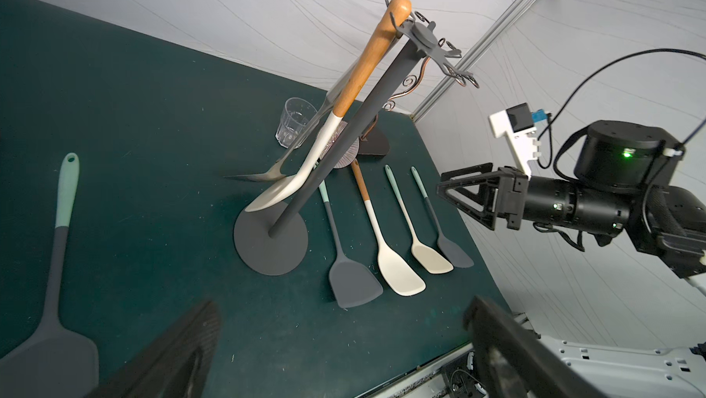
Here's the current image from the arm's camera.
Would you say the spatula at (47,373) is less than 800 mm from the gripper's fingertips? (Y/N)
Y
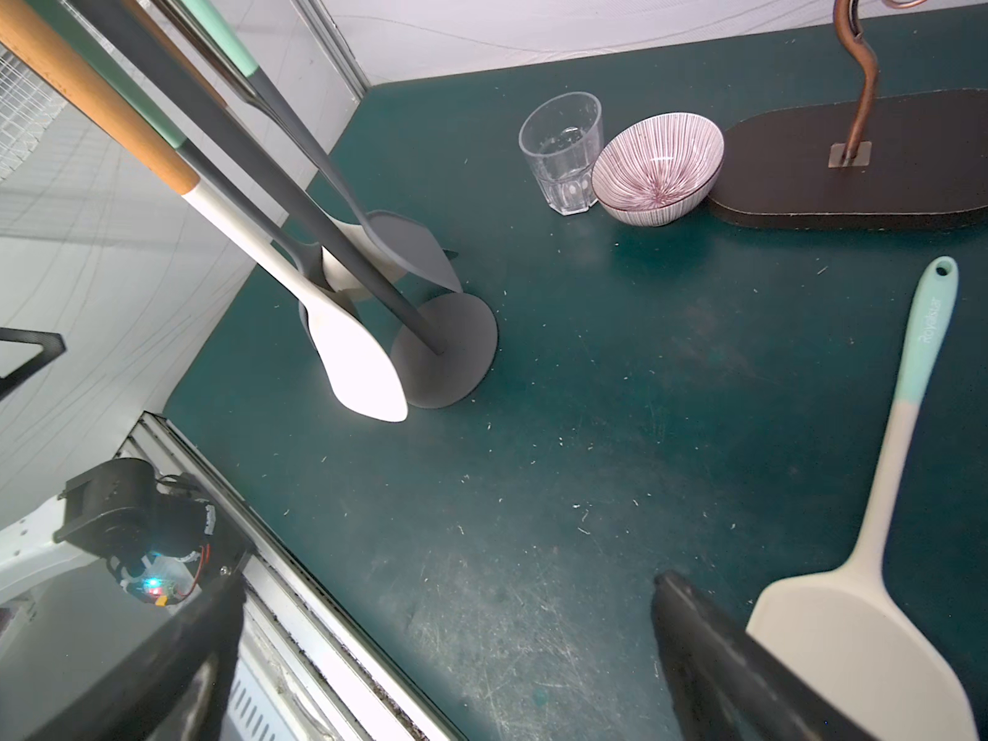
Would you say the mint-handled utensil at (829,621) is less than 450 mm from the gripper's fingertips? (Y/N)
Y
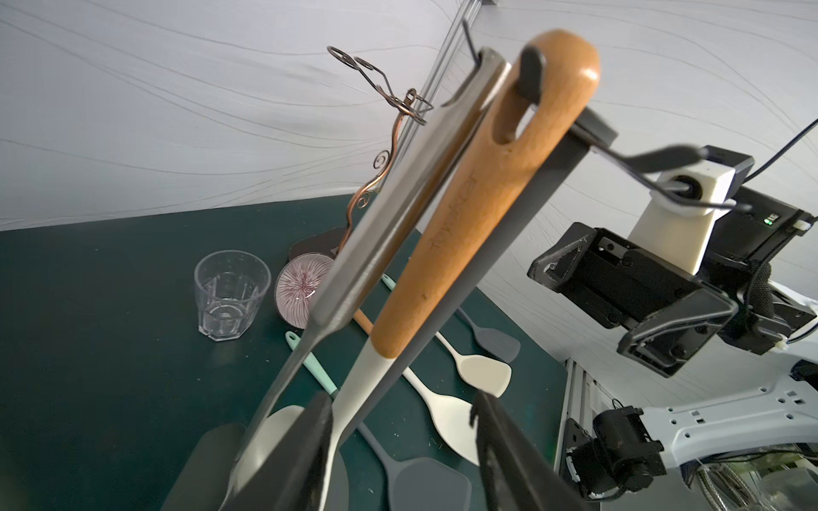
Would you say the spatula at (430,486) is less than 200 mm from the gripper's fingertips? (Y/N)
N
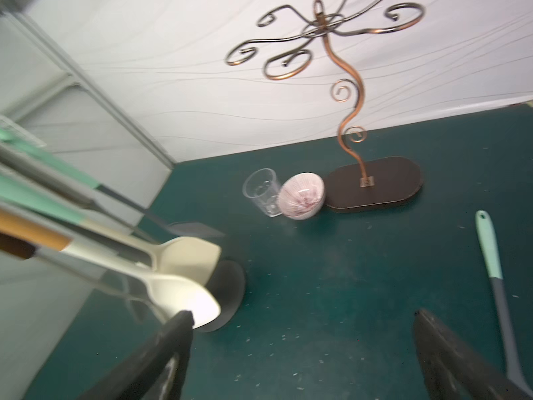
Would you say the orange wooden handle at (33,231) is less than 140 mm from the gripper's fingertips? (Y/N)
N
